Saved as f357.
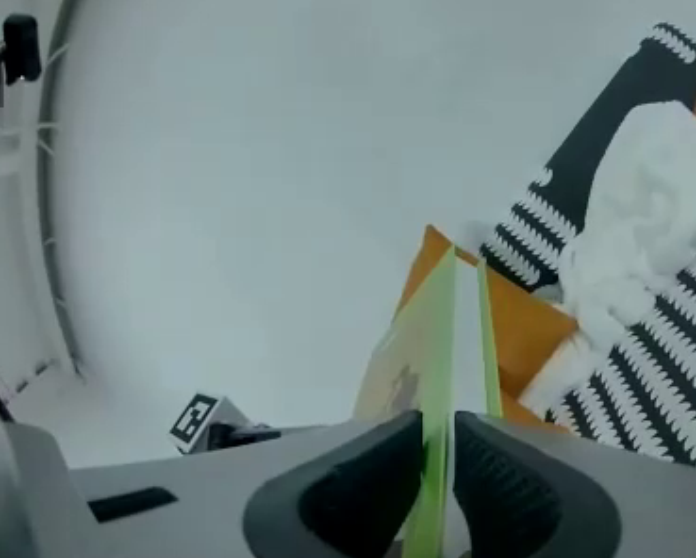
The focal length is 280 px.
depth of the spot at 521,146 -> Looks like 22.4 inches.
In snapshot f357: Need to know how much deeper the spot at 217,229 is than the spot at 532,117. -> 18.5 inches.
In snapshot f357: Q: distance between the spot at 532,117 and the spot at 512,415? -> I get 26.6 inches.
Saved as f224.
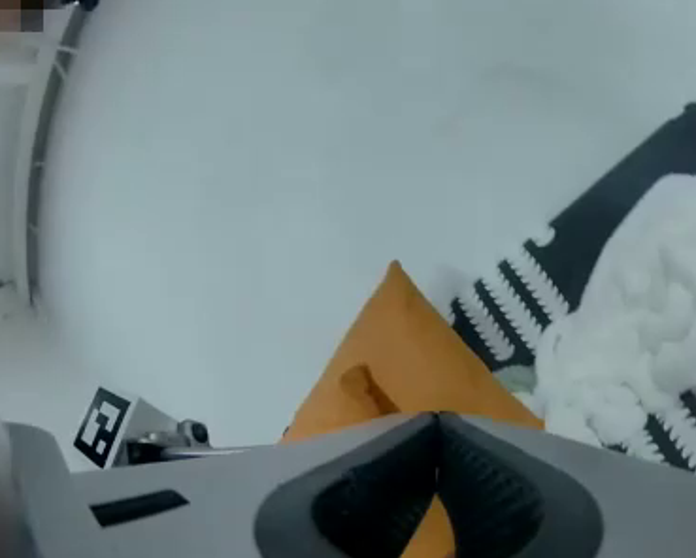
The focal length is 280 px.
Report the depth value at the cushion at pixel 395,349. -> The camera is 19.6 inches from the cushion at pixel 395,349.
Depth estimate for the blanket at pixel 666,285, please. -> 9.9 inches or so.
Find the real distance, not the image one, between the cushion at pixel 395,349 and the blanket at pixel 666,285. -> Best guess: 18.5 inches.
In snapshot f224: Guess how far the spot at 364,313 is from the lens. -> It's about 23.0 inches away.
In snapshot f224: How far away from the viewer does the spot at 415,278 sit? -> 25.4 inches or so.
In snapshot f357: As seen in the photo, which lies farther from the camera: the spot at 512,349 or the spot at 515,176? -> The spot at 515,176 is the more distant one.
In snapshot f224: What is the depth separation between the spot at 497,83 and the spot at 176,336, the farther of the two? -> It's 25.2 inches farther away.
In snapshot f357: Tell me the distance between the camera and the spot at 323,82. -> 26.8 inches from the camera.
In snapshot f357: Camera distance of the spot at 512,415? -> 16.2 inches, roughly.
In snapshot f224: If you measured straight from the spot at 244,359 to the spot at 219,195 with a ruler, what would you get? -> It comes to 20.2 inches.
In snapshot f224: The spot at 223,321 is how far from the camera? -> 37.2 inches, roughly.
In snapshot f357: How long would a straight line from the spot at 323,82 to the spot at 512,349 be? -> I'd say 31.5 inches.
